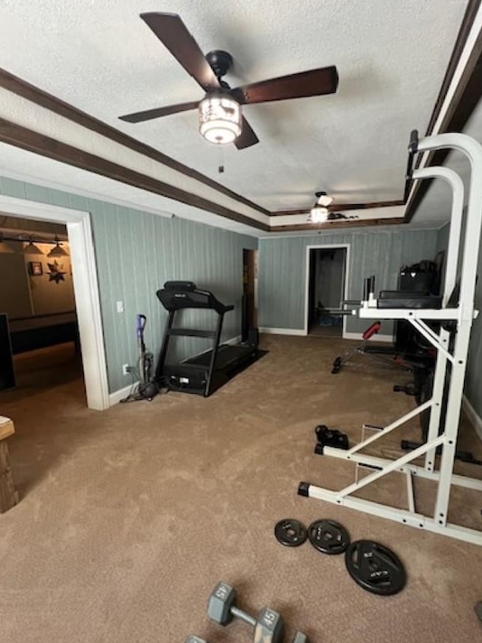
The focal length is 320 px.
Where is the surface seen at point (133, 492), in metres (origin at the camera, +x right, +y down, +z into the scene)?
(-0.74, 1.17, 2.10)

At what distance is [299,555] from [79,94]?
111 inches

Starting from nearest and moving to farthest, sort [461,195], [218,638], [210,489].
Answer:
[218,638] < [461,195] < [210,489]

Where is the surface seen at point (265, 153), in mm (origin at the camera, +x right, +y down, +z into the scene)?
(214, -1449, 2825)

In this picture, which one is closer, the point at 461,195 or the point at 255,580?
the point at 255,580

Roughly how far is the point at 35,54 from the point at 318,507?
2.83 m

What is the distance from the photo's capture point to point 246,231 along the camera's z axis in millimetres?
6087

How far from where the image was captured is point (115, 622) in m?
1.30

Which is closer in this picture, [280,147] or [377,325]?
[280,147]

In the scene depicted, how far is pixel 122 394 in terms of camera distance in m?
3.66

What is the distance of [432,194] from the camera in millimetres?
3404

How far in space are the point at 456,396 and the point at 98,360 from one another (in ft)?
10.5

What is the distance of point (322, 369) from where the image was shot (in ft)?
15.4

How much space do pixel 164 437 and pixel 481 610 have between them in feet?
7.56

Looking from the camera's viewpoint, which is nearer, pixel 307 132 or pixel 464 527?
pixel 464 527

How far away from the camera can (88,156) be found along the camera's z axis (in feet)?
7.76

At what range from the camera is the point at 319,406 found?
135 inches

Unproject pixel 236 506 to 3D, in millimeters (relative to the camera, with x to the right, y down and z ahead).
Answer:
(-33, 1183, 1962)

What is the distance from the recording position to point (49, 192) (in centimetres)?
284

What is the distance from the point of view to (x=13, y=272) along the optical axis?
22.6 feet

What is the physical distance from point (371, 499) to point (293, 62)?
2547 millimetres

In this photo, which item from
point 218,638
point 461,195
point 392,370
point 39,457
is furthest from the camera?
point 392,370

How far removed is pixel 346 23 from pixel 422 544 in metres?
2.52
